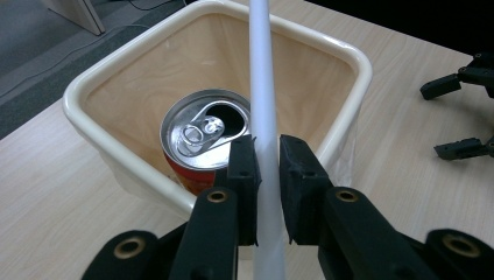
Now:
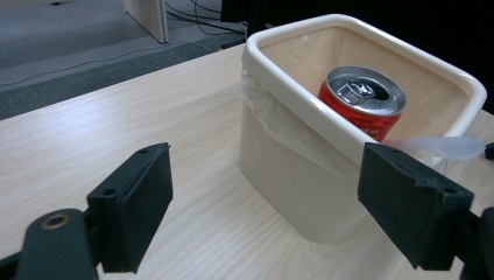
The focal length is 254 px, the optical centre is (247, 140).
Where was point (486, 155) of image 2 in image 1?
[424, 96]
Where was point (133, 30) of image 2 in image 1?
[63, 29]
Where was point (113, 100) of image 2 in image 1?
[8, 157]
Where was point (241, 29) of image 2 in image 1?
out of view
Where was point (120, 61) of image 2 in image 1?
[60, 69]
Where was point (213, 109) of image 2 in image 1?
hidden
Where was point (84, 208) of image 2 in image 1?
out of view
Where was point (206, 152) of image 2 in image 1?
[122, 188]
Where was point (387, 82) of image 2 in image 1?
[240, 102]
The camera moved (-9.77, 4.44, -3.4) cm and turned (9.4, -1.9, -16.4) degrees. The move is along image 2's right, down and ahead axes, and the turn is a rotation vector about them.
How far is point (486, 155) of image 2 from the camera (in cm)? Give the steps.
In image 1: (424, 96)
Lens distortion: small
Without the rotation = (424, 96) rotated by (-9.4, 1.9, 16.4) degrees = (436, 191)
Disparity in x = 436 - 486 = -50 px
Pixels from centre = 436 - 247 = 189 px
Depth = (focal length * move right - pixels from centre * move ahead) / disparity = (254 * (-9.77) - 189 * (-3.4)) / (-50) = (-2481.58 - (-642.6)) / (-50) = -1838.98 / (-50) = 36.8 cm
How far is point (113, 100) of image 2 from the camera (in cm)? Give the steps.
In image 1: (8, 157)
Lens distortion: small
Without the rotation = (8, 157) rotated by (-9.4, 1.9, 16.4) degrees = (22, 132)
Disparity in x = 22 - 113 = -91 px
Pixels from centre = 22 - 247 = -225 px
Depth = (focal length * move right - pixels from centre * move ahead) / disparity = (254 * (-9.77) - (-225) * (-3.4)) / (-91) = (-2481.58 - 765) / (-91) = -3246.58 / (-91) = 35.7 cm
